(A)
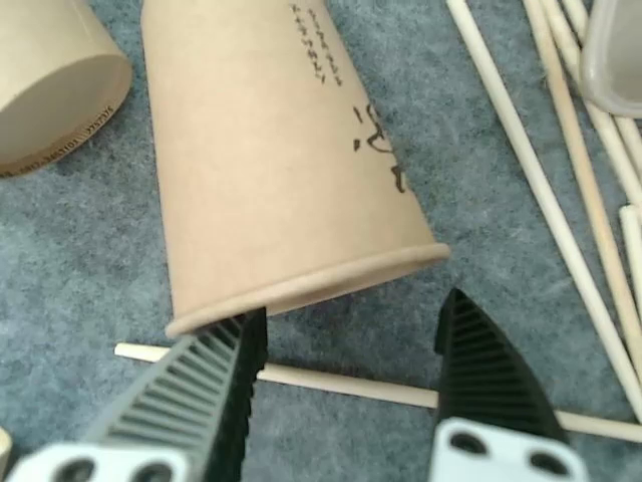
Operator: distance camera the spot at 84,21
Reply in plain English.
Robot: The camera is 12.7 centimetres from the spot at 84,21.
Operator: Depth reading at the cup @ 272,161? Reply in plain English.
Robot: Approximately 10.0 centimetres.
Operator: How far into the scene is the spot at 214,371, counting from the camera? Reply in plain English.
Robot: Roughly 9.5 centimetres from the viewpoint.
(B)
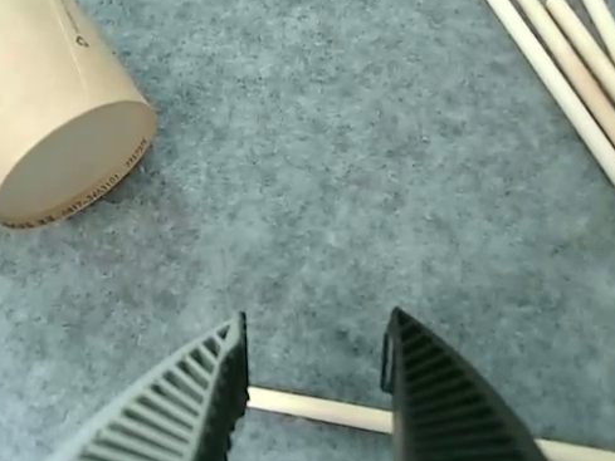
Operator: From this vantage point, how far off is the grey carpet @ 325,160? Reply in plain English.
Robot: Maybe 18.6 centimetres.
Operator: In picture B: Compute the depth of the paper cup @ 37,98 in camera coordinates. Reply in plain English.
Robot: Looks like 13.3 centimetres.
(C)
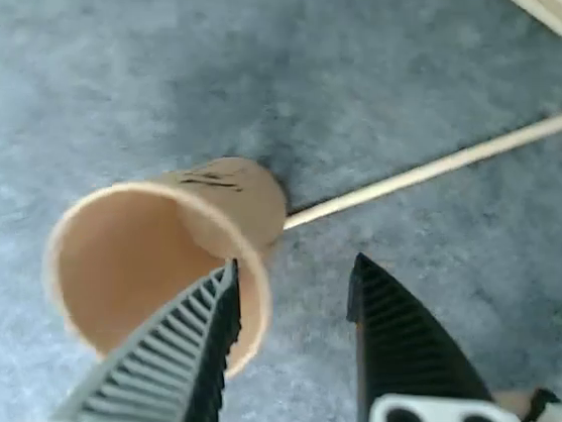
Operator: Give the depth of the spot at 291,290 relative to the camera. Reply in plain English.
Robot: Estimated at 25.0 centimetres.
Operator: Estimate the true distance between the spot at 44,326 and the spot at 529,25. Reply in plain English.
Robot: They're about 29.9 centimetres apart.
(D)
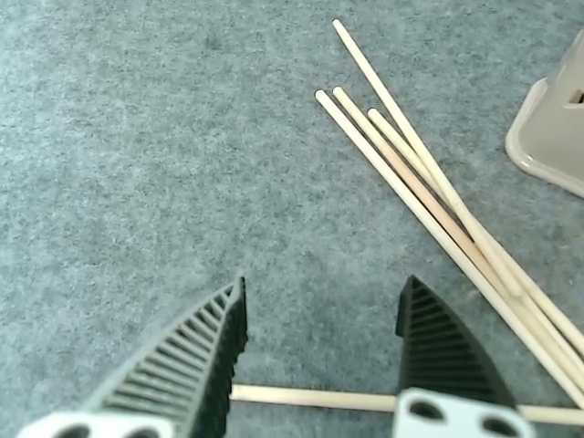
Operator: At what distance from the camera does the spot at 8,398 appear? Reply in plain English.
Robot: Approximately 17.5 centimetres.
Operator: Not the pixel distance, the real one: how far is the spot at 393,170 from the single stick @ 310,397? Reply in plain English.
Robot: Around 11.8 centimetres.
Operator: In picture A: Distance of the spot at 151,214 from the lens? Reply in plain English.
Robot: Looks like 16.4 centimetres.
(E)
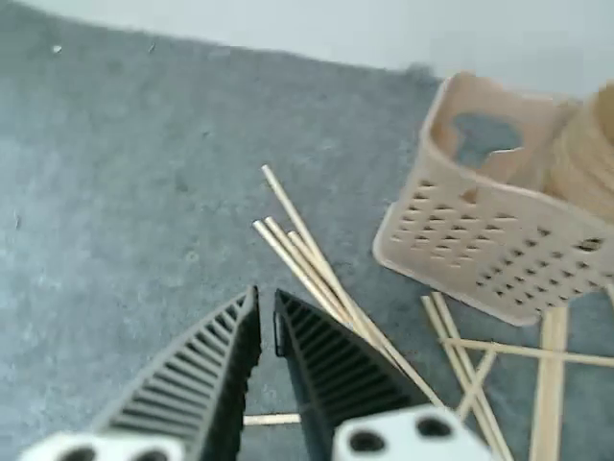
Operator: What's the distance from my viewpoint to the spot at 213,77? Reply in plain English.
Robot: It's 47.3 centimetres away.
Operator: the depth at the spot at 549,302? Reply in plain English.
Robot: Close to 31.7 centimetres.
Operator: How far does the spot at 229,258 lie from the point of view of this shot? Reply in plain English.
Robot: I'd say 37.3 centimetres.
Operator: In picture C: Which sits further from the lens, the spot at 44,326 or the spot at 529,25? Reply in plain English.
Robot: the spot at 44,326
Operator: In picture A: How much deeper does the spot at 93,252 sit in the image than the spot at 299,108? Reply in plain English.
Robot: Depth difference is 5.8 centimetres.
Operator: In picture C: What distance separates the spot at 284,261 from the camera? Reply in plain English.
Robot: Close to 24.7 centimetres.
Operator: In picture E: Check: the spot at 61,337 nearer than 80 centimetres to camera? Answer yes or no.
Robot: Yes.
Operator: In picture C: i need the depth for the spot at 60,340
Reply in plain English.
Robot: 27.0 centimetres, roughly.
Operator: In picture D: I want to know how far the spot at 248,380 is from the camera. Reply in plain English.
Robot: Close to 17.6 centimetres.
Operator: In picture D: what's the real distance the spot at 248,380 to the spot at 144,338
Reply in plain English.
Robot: 5.0 centimetres or so.
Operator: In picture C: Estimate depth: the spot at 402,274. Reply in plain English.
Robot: Roughly 24.1 centimetres from the viewpoint.
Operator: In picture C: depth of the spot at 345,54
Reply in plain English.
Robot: The camera is 21.7 centimetres from the spot at 345,54.
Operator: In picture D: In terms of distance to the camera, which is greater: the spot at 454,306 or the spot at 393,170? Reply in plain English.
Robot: That's the spot at 393,170.
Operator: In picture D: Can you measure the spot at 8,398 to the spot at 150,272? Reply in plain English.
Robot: It comes to 7.7 centimetres.
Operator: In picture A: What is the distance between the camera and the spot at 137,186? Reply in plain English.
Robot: It's about 16.5 centimetres away.
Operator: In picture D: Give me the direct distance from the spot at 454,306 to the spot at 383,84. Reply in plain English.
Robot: Somewhere around 13.3 centimetres.
